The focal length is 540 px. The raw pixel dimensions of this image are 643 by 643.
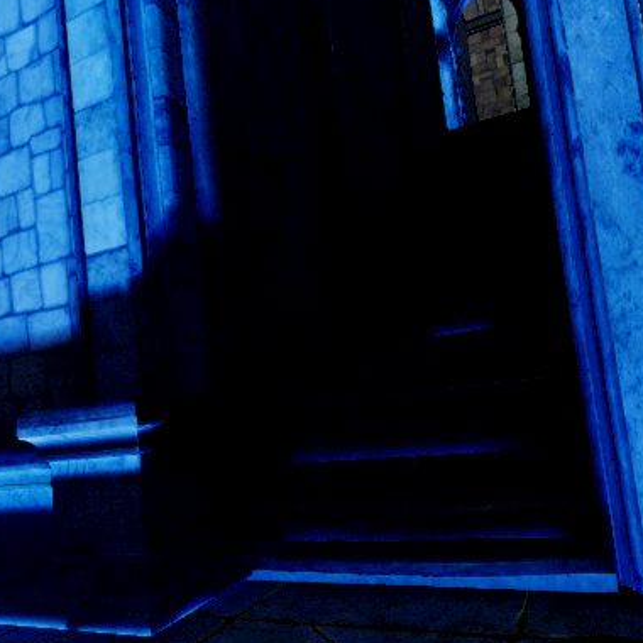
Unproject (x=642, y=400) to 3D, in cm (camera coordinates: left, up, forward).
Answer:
(-152, -38, 244)

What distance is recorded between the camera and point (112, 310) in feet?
11.9

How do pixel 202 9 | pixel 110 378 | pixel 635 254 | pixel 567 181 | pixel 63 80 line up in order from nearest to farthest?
pixel 635 254 → pixel 567 181 → pixel 110 378 → pixel 63 80 → pixel 202 9

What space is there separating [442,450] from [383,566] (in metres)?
1.09

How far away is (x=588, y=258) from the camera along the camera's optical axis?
2.60 meters

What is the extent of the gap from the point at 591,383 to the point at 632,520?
2.19 ft

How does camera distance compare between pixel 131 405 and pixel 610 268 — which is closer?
pixel 610 268

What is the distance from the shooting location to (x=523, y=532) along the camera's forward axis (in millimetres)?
2939

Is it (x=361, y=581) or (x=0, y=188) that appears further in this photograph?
(x=0, y=188)

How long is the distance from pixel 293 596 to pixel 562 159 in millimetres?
2763

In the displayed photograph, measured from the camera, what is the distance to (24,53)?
4.80 meters

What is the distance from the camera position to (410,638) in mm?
2253

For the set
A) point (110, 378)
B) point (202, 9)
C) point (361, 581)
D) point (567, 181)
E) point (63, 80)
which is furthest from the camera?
point (202, 9)

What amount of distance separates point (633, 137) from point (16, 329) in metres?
4.58

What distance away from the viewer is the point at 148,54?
381 cm

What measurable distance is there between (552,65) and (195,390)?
9.11 ft

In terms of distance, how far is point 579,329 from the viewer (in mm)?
2676

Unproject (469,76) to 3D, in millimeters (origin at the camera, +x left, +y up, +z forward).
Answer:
(-5077, 8172, 18428)

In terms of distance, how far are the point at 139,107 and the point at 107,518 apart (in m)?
2.63

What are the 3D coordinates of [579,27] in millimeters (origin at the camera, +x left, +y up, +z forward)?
(-1304, 1461, 2714)

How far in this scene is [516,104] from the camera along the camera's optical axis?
1776 centimetres

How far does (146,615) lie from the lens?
8.96ft

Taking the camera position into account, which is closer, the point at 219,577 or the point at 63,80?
the point at 219,577
